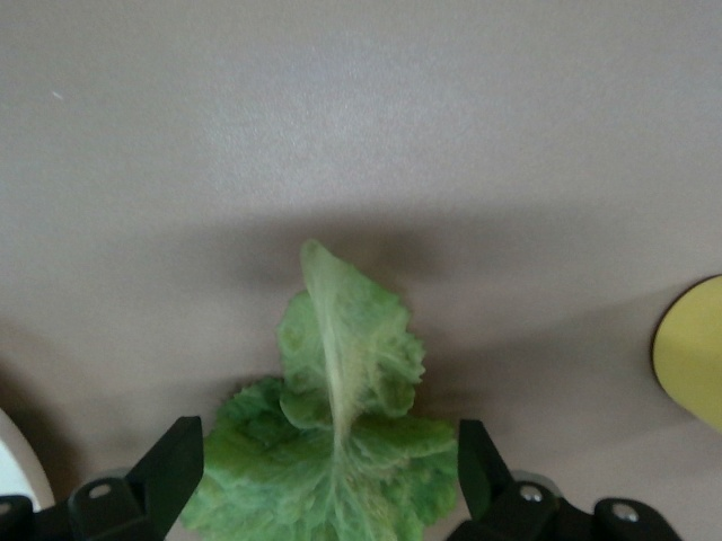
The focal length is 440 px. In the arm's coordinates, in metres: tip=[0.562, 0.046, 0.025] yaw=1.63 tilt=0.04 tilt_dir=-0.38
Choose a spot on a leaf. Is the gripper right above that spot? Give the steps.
Leaf: at (339, 440)
Going straight down, the gripper lands at: (336, 417)
Error right in the picture: about 0.000 m
Error up in the picture: about -0.011 m
Picture right, in the arm's axes = (cos(yaw), sin(yaw)) = (cos(1.63), sin(1.63)) = (-0.059, 0.998)
Picture up, in the arm's axes = (-sin(yaw), cos(yaw)) = (-0.998, -0.059)
Move = error right * picture right + error up * picture up = 0.000 * (-0.059, 0.998) + (-0.011) * (-0.998, -0.059) = (0.011, 0.001) m
New position = tip + move = (0.562, 0.046) + (0.011, 0.001) = (0.573, 0.047) m
Length of the move = sqrt(0.011^2 + 0.001^2) = 0.011 m
Lined up (within 0.02 m)? 0.011 < 0.02, so yes
